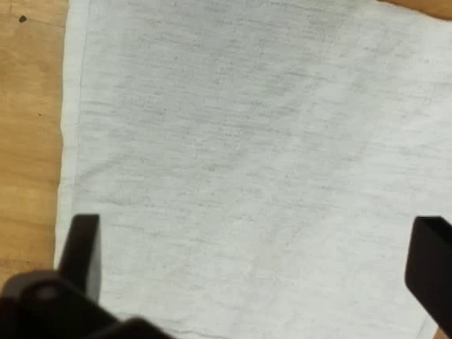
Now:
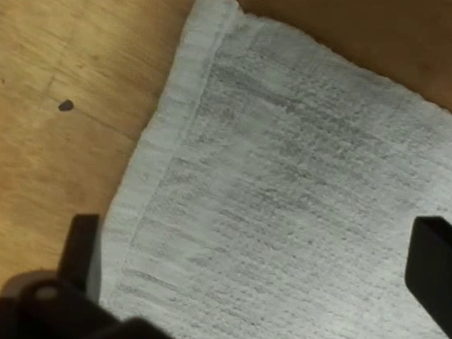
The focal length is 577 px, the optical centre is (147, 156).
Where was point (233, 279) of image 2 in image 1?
[142, 91]
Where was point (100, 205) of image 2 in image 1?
[57, 68]
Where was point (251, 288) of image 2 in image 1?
[154, 93]
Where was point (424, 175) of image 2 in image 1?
[223, 3]
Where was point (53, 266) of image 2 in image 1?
[44, 110]
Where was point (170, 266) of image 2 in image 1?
[106, 93]
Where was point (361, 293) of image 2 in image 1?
[214, 80]
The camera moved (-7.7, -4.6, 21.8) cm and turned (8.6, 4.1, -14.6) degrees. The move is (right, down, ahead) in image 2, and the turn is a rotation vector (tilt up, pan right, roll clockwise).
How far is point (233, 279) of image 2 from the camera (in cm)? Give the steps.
Match in image 1: (142, 91)
Lens distortion: small
Corrected for the turn = (142, 91) rotated by (-8.6, -4.1, 14.6) degrees = (107, 173)
Shift in x = 107 - 233 = -126 px
Pixels from centre = 107 - 147 = -40 px
Depth = (focal length × move right - pixels from centre × move ahead) / shift = (577 × (-7.7) - (-40) × 21.8) / (-126) = (-4442.9 - (-872)) / (-126) = -3570.9 / (-126) = 28.3 cm
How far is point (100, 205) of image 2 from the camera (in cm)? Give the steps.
Match in image 1: (57, 68)
Lens distortion: small
Corrected for the turn = (57, 68) rotated by (-8.6, -4.1, 14.6) degrees = (30, 129)
Shift in y = 129 - 205 = -76 px
Pixels from centre = 129 - 156 = -27 px
Depth = (focal length × move down - pixels from centre × move ahead) / shift = (577 × (-4.6) - (-27) × 21.8) / (-76) = (-2654.2 - (-588.6)) / (-76) = -2065.6 / (-76) = 27.2 cm
